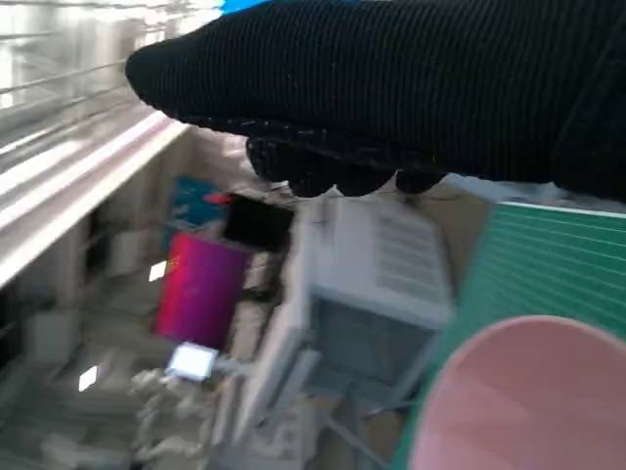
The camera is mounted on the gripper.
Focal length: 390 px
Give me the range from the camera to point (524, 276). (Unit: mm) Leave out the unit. 409
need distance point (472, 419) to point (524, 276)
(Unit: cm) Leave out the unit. 22.5
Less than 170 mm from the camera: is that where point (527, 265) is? no
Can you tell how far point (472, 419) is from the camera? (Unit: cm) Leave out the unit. 23.5
